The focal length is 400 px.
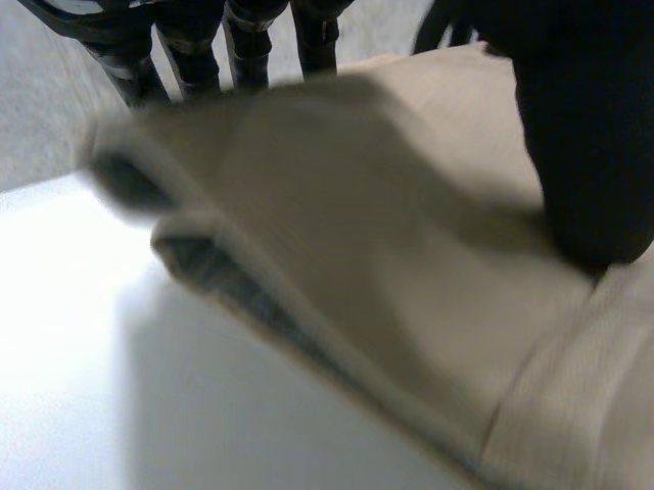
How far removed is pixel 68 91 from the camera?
0.50 meters

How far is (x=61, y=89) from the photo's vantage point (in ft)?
1.62

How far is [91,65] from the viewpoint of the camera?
1.647ft

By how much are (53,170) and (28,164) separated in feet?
0.09

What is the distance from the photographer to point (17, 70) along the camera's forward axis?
46.5cm

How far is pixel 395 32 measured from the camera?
2.441 feet

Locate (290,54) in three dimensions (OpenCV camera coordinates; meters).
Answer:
(-0.060, -0.312, 0.643)

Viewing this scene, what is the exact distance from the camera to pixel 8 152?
48.1 centimetres

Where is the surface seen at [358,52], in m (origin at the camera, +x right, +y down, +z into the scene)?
(0.054, -0.350, 0.711)

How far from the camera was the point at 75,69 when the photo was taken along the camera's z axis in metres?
0.49

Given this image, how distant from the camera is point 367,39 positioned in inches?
28.13

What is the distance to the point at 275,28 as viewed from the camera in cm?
61.7

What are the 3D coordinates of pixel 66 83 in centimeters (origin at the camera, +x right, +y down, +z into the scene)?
(-32.4, -20.6, 49.3)
